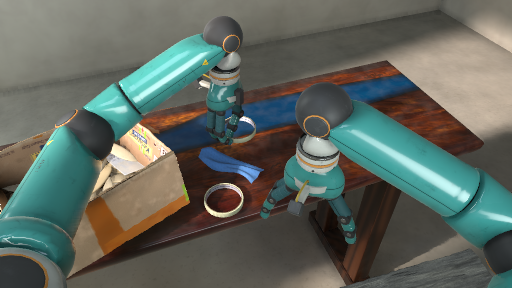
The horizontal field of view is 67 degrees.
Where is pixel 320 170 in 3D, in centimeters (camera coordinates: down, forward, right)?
(3.6, 52.1, 8.7)

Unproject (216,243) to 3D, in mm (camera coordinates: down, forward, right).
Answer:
(417, 1615, -166)

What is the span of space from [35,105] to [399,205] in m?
2.115

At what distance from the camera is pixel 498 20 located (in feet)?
9.118

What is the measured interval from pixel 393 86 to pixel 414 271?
524mm

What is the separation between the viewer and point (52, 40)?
2.310m

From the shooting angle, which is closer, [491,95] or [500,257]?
[500,257]

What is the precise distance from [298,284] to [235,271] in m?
0.251

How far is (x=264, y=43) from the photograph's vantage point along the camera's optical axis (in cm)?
284.8

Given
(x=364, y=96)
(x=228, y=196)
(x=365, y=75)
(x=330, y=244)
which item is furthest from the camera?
(x=330, y=244)

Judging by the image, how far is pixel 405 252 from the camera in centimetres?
158.2

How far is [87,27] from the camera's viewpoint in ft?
7.658

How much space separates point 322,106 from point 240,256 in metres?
1.232

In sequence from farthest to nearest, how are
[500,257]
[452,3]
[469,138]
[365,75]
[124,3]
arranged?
[452,3] > [124,3] > [365,75] > [469,138] > [500,257]

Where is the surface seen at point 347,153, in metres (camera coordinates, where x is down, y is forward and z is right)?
(0.012, 0.475, 0.113)

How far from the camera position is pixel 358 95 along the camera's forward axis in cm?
111.1

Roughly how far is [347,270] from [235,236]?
1.572ft

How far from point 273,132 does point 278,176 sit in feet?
0.500

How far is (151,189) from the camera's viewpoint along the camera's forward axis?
76.3cm

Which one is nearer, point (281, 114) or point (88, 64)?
point (281, 114)

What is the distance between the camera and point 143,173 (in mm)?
763

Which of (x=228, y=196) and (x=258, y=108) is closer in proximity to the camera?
(x=228, y=196)

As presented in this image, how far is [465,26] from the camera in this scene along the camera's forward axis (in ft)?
9.970
